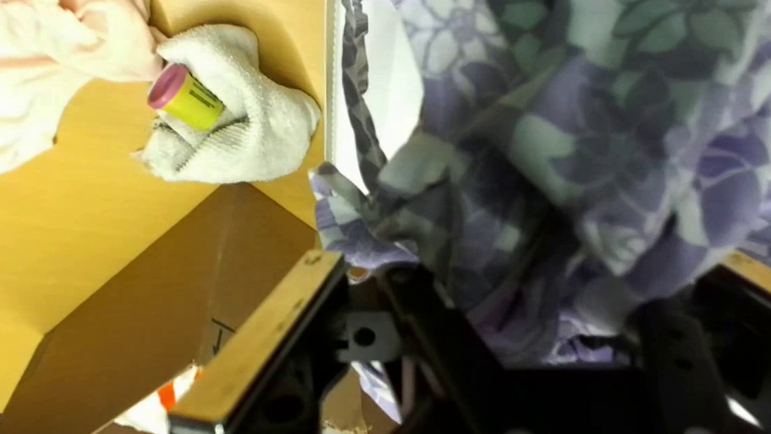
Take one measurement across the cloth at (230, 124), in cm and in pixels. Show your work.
Physical size ≈ 15.5 cm
Edges: (220, 183), (248, 30)
Apparent size = √((248 − 220)² + (183 − 30)²) = 156 px
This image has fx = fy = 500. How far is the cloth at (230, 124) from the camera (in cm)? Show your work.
Depth = focal length × physical size ÷ apparent size = 500 × 15.5 ÷ 156 = 49.7 cm
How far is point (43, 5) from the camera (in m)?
0.44
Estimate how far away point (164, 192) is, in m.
0.62
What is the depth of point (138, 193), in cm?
61.5
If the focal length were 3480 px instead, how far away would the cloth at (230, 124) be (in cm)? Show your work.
Depth = focal length × physical size ÷ apparent size = 3480 × 15.5 ÷ 156 = 345.8 cm
